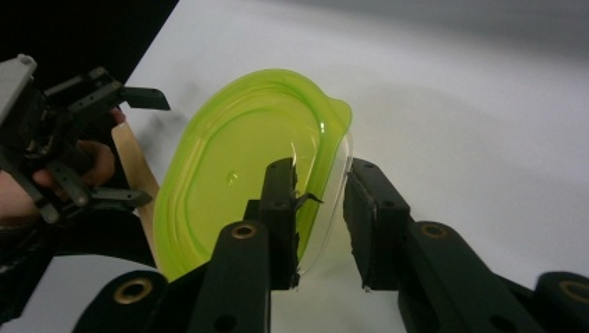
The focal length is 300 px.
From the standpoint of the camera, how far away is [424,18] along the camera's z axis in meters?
0.173

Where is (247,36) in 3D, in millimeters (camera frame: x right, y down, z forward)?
(-44, -123, 287)

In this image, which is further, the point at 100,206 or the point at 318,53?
the point at 100,206

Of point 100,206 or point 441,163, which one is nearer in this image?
point 441,163

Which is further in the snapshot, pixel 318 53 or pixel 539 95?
pixel 318 53

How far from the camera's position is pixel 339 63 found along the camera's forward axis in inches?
7.96

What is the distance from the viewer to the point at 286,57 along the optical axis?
23.9 centimetres

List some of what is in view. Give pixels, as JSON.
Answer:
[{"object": "lid", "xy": [243, 181]}]

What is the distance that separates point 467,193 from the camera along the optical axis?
5.14 inches

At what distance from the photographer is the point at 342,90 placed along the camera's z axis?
19.3 cm

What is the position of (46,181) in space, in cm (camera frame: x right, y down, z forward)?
(-20.3, 1.2, 24.6)

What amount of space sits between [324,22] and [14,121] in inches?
10.08

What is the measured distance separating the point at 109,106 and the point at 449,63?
0.910 ft

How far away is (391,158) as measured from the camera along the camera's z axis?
0.158m

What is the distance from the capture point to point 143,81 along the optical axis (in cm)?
41.4

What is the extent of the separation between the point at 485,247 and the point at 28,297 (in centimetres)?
49.7

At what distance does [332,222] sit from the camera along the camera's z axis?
16.5cm

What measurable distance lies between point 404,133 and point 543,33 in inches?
2.82
